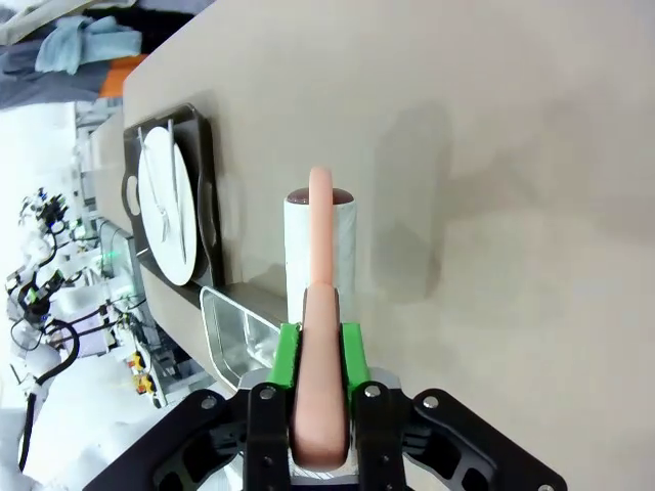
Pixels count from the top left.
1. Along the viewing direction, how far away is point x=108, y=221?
about 197.3 centimetres
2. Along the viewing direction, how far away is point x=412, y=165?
about 24.8 centimetres
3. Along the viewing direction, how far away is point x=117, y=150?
about 149.9 centimetres
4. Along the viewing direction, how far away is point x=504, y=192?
about 20.5 centimetres
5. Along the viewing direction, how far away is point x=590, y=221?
about 17.0 centimetres
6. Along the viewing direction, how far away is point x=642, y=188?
about 14.3 centimetres
